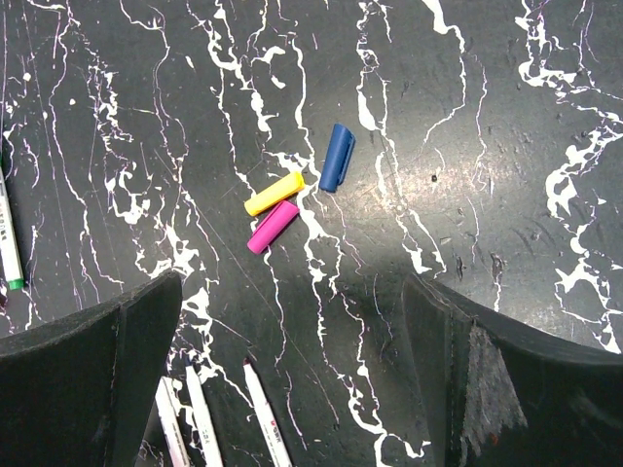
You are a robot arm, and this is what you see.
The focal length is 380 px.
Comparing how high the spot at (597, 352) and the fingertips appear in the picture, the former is lower.
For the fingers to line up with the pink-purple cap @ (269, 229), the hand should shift 1.9 cm to the left.
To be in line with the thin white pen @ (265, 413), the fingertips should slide 2.3 cm to the left.
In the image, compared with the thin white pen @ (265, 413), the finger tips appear higher.
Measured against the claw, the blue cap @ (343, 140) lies right.
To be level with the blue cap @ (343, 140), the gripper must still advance 11.7 cm.
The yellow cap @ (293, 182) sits 11.1 cm from the gripper's fingertips.
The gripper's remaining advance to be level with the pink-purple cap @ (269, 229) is 8.2 cm.
